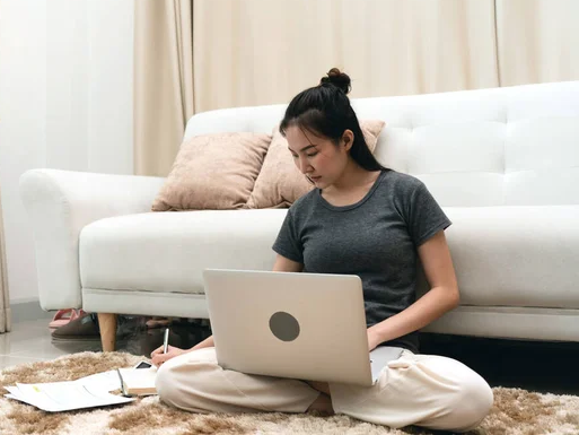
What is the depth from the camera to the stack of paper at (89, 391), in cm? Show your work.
Opposite edges: (5, 396), (155, 375)
True size parallel to the image plane ≈ 33.5 cm
Size in the image = √((155 - 5)² + (396 - 375)²) = 151 px
Focal length ≈ 710 px
Depth = focal length · true size / size in the image = 710 · 33.5 / 151 = 157.5 cm
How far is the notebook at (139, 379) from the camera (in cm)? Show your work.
Opposite edges: (117, 372), (156, 372)
True size parallel to the image plane ≈ 9.1 cm
Size in the image = 156 - 117 = 39 px
Depth = focal length · true size / size in the image = 710 · 9.1 / 39 = 165.7 cm
